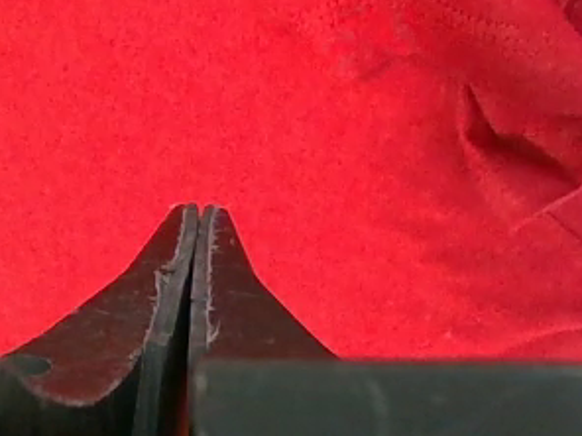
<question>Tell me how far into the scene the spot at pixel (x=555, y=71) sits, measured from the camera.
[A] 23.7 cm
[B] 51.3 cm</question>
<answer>[A] 23.7 cm</answer>
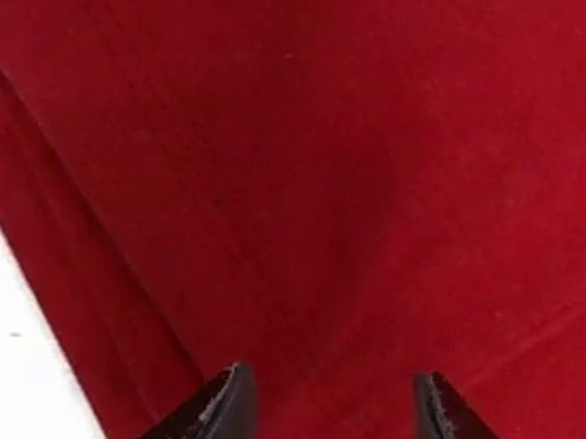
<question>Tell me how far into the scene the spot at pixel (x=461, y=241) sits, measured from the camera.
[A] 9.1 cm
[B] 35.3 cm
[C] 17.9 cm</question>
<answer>[C] 17.9 cm</answer>
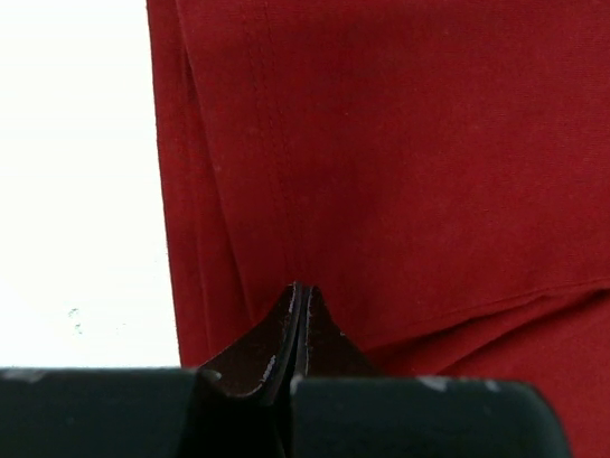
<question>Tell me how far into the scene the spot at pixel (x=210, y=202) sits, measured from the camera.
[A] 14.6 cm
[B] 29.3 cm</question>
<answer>[A] 14.6 cm</answer>
